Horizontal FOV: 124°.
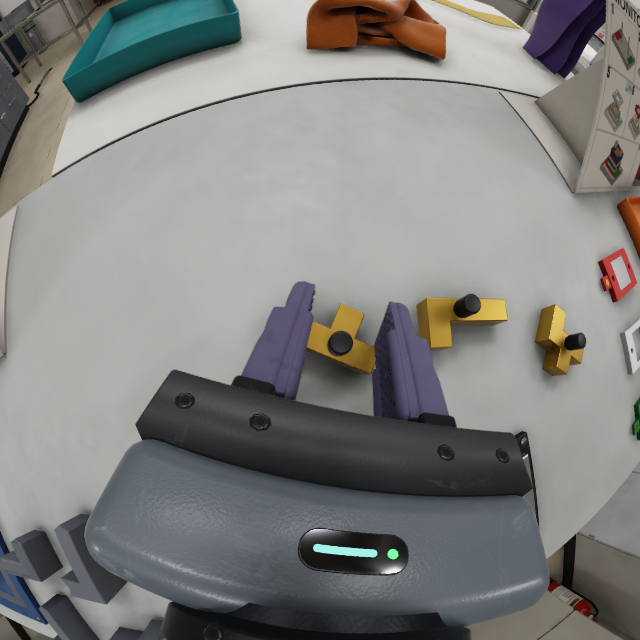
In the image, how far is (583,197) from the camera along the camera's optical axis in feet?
0.863

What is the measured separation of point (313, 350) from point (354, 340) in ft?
0.087

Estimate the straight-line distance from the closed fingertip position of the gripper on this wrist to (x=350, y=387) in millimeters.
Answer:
68

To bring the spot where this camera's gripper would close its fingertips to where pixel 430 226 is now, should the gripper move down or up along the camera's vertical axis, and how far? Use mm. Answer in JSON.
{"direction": "up", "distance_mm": 76}

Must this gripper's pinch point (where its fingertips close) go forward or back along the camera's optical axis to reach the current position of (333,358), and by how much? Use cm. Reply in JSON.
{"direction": "forward", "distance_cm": 3.0}

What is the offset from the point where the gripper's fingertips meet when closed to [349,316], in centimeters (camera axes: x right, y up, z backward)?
(0.5, 0.0, -3.5)

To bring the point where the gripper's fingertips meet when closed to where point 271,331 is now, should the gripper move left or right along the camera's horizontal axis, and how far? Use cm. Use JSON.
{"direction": "left", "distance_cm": 3.1}

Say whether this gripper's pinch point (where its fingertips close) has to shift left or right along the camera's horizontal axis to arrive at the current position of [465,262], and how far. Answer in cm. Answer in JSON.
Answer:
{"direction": "right", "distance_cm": 10.8}

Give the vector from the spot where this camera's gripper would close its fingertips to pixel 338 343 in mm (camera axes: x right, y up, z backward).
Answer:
(-3, -16, -13)

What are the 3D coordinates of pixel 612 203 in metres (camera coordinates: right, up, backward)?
(0.457, 0.182, -0.272)

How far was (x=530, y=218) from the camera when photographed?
24.2 centimetres

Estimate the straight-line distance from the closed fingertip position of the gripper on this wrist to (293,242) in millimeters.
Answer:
92

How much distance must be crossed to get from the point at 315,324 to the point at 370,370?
4.5 cm

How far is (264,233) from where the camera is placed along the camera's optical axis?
8.59 inches

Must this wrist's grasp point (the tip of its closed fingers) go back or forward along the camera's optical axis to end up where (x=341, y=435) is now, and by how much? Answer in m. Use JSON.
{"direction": "back", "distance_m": 0.092}

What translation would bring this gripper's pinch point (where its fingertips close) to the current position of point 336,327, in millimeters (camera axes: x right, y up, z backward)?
(-3, -7, -33)

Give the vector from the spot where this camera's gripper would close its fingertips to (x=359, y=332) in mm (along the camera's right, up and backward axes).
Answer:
(14, -11, -54)

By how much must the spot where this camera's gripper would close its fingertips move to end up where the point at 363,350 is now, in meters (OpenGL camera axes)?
(0.014, -0.022, -0.032)

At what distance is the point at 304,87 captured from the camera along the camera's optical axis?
0.259m

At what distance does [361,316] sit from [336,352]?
0.117ft
